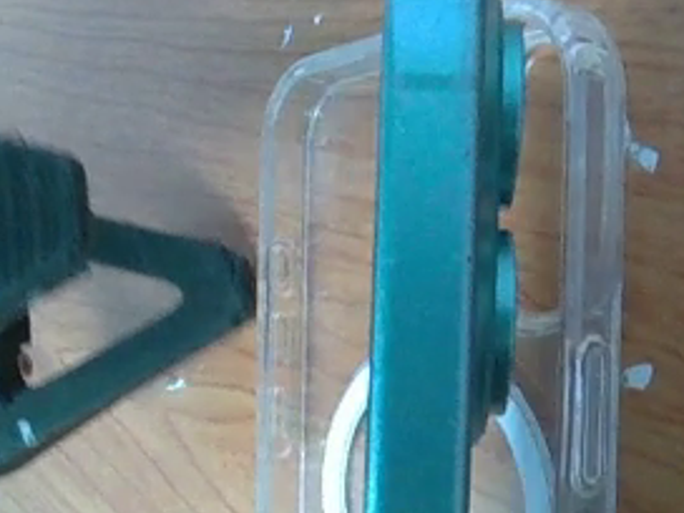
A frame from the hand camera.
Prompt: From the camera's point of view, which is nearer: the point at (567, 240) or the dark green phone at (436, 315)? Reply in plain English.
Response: Looks like the dark green phone at (436, 315).

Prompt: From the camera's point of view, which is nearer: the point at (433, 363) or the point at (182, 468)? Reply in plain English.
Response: Looks like the point at (433, 363).

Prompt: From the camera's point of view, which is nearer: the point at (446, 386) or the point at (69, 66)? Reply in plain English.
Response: Looks like the point at (446, 386).

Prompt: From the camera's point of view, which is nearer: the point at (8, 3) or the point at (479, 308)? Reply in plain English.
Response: Looks like the point at (479, 308).

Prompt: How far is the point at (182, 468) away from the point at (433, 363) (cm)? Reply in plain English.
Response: They're about 16.6 centimeters apart.

